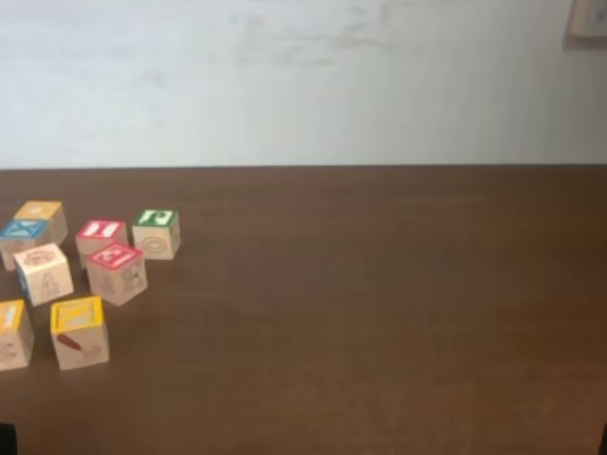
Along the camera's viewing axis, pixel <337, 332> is 387 mm out.
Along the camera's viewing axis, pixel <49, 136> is 596 mm out.
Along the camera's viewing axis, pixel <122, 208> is 536 mm out.
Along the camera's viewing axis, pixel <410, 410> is 328 mm out.
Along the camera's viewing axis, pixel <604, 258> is 485 mm out.
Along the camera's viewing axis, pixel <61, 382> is 335 mm out.
